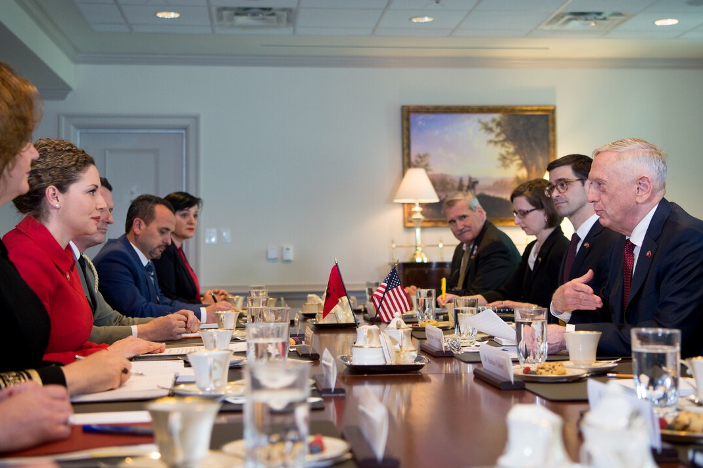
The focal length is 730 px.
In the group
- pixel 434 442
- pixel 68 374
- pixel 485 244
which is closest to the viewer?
pixel 434 442

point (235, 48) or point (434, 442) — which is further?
point (235, 48)

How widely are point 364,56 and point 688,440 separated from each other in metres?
5.79

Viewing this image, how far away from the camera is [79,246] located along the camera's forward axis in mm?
3185

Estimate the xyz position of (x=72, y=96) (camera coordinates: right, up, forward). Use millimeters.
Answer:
(-2417, 1186, 6333)

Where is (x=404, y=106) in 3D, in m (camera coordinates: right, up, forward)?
(0.48, 1.15, 6.56)

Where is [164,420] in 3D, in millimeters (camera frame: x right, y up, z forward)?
(-230, -230, 901)

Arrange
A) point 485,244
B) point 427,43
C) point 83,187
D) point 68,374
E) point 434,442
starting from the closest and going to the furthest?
point 434,442 < point 68,374 < point 83,187 < point 485,244 < point 427,43

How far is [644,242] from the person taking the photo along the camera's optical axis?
92.2 inches

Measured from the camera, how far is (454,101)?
6639 millimetres

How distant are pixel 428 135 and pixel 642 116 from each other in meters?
2.08

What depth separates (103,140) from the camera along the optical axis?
6.48 meters

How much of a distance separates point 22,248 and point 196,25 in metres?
3.89

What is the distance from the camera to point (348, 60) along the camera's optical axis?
6.54 m

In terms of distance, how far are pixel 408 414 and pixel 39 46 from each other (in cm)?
492

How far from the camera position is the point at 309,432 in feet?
3.83

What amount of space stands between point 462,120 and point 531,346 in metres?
4.94

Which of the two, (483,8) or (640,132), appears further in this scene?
(640,132)

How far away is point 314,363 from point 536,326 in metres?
0.63

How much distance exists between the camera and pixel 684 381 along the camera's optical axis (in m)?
1.51

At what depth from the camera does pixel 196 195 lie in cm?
641

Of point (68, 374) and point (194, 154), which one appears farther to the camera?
point (194, 154)

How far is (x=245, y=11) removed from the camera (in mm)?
5318
